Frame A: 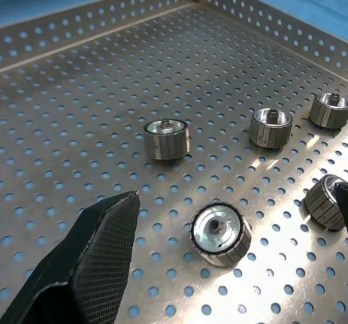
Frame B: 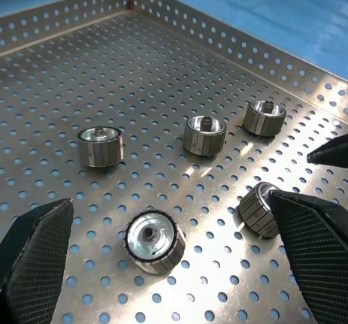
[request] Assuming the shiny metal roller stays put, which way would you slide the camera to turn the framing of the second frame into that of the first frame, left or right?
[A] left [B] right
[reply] A
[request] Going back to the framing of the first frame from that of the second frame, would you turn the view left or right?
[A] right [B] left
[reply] B
